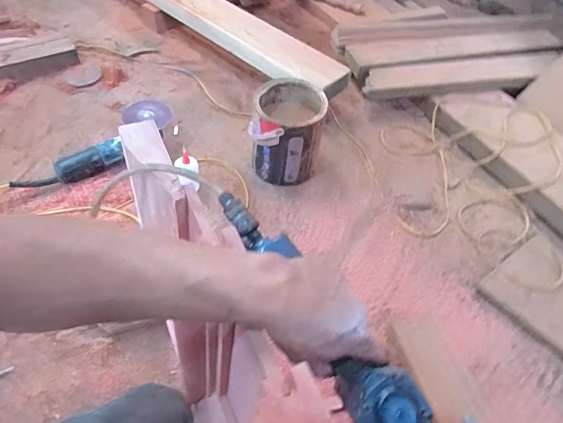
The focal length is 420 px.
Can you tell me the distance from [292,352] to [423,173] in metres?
0.917

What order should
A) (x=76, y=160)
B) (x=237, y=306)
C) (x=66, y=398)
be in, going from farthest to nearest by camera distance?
1. (x=76, y=160)
2. (x=66, y=398)
3. (x=237, y=306)

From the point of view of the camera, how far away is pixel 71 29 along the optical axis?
1503 millimetres

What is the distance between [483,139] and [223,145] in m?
0.718

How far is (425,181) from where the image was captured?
3.674ft

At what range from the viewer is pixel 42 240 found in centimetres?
28.0

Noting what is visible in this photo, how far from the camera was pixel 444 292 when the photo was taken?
0.910 m

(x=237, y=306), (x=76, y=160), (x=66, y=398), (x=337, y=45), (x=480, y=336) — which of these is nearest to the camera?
(x=237, y=306)

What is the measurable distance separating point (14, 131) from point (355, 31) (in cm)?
106.7

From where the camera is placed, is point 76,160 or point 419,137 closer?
point 76,160

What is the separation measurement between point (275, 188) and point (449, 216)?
1.445ft

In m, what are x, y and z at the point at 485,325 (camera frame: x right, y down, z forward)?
(0.421, 0.235, 0.870)

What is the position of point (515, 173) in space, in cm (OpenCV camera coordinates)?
(60.4, -9.8, 108.6)

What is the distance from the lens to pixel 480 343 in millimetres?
843

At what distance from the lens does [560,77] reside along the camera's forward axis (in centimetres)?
128.3

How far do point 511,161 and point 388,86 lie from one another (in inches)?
15.81

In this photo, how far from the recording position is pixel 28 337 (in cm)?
77.9

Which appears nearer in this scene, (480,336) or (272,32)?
(480,336)

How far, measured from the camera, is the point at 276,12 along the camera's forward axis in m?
1.693

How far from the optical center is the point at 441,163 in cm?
117.2

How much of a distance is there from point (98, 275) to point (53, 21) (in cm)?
159.5

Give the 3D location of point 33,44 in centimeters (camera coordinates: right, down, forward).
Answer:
(-75.0, -50.5, 127.1)

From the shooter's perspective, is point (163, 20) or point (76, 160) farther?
point (163, 20)
